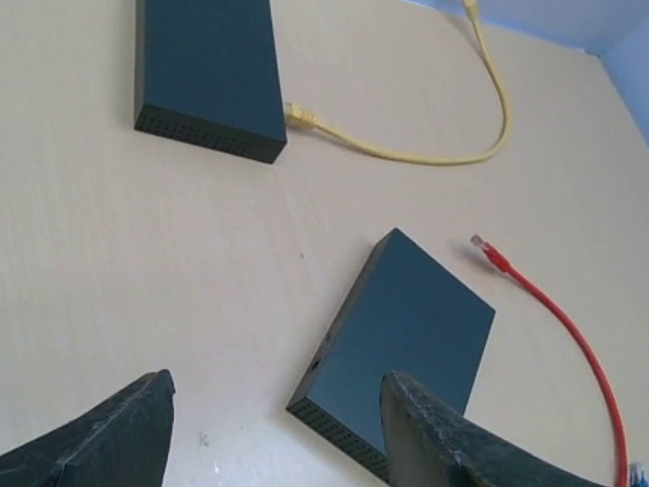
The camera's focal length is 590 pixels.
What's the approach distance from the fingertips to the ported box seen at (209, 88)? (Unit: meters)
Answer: 0.282 m
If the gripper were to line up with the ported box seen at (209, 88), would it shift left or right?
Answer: Left
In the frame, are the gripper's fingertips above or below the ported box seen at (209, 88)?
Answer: Below
